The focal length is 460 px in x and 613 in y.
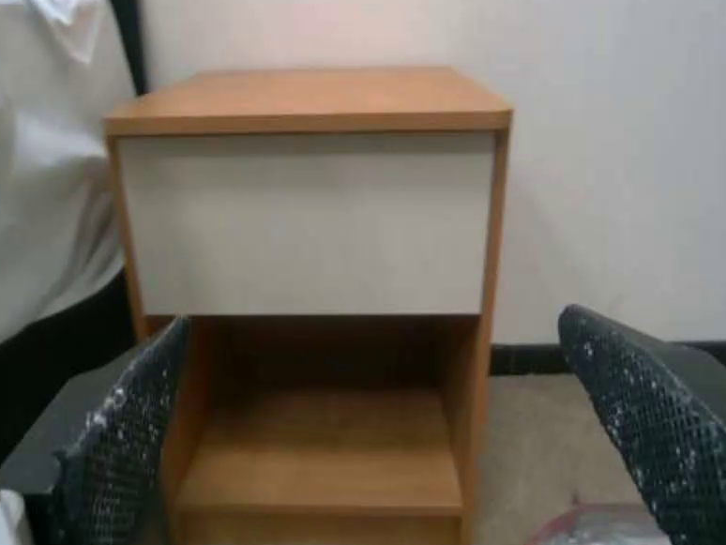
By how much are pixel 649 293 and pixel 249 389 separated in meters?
0.712

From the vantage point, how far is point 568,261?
813 mm

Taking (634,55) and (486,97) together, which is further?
(634,55)

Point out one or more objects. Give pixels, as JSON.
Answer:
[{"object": "table", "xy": [310, 98]}]

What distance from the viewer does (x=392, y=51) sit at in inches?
27.64

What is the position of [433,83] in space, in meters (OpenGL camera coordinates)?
(0.083, 0.166, -0.550)

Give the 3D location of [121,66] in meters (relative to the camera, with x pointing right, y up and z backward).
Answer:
(-0.323, 0.207, -0.598)

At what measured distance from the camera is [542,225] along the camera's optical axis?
0.789 meters

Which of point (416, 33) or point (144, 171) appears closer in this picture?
point (144, 171)

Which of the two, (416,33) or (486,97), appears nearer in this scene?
(486,97)

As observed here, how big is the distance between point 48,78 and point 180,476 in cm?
40.3

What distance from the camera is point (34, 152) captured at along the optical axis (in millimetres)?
427

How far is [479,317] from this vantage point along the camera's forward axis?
1.662ft

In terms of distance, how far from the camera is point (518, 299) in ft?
2.759

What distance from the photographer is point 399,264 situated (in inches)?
18.58

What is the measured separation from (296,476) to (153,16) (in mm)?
566

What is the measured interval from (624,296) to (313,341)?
0.561m

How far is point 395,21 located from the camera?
688mm
